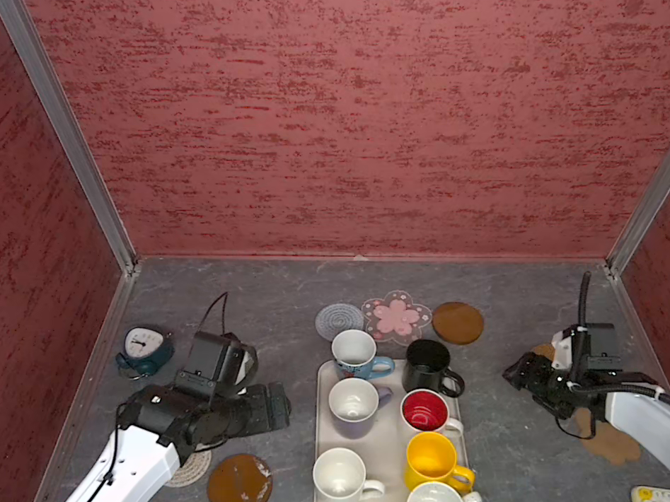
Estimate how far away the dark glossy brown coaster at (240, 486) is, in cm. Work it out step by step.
Real size ≈ 11.9 cm
Endpoints: (206, 486), (274, 486)
Size in the image = 274 - 206 = 68 px
Focal length ≈ 510 px
Distance from the camera = focal length × real size / size in the image = 510 × 11.9 / 68 = 89.2 cm
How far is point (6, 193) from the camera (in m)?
0.839
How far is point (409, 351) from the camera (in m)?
0.951
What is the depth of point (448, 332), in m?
1.099
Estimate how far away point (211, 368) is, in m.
0.597
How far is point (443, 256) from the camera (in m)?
1.261
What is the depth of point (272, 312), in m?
1.140
